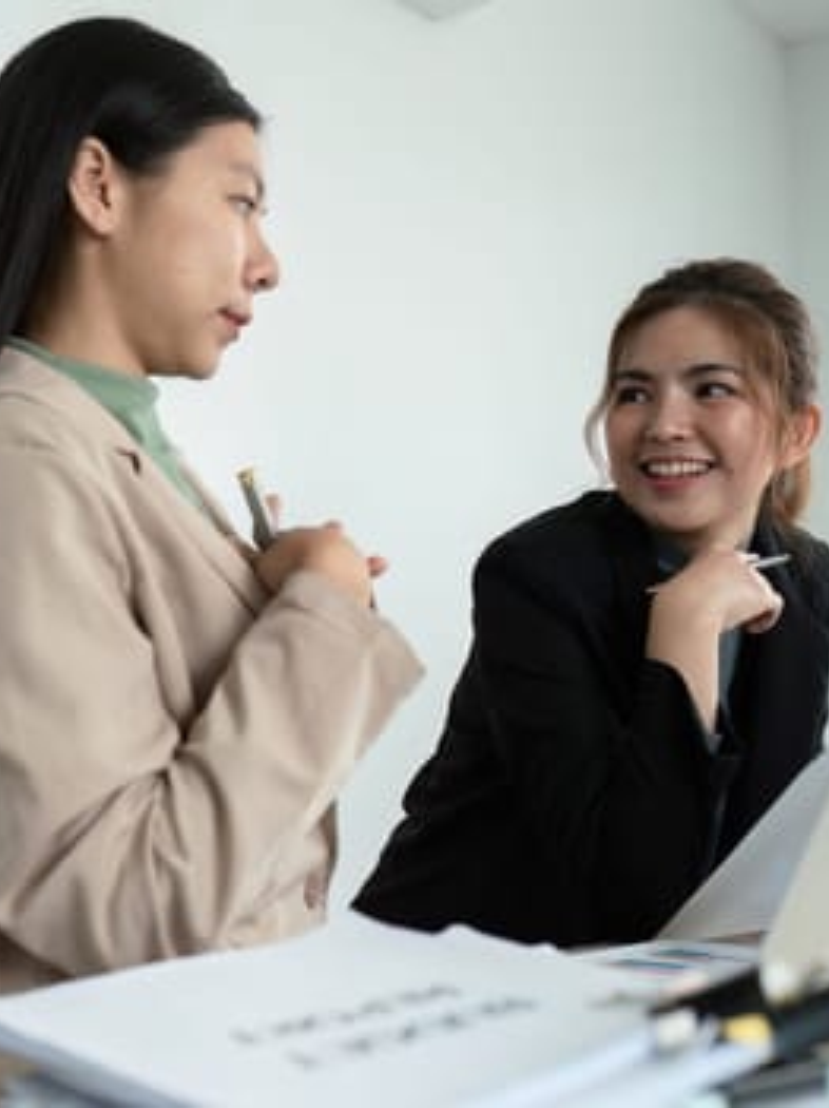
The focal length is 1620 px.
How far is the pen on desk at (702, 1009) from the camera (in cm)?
56.0
